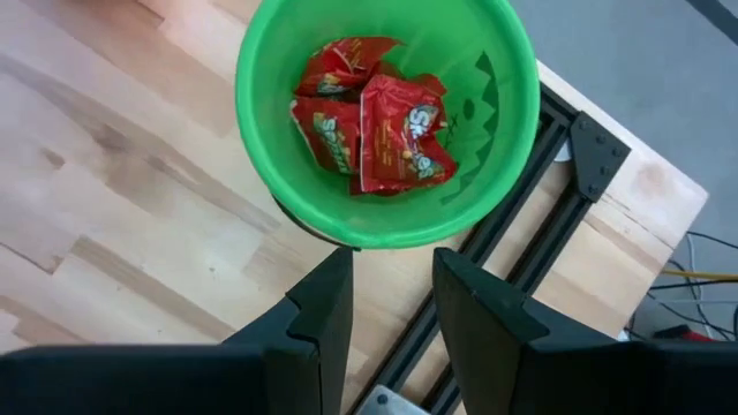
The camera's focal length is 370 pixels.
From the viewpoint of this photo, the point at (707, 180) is 51.2 in away.
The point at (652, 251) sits 14.7 in from the camera.
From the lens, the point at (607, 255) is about 14.4 in away.
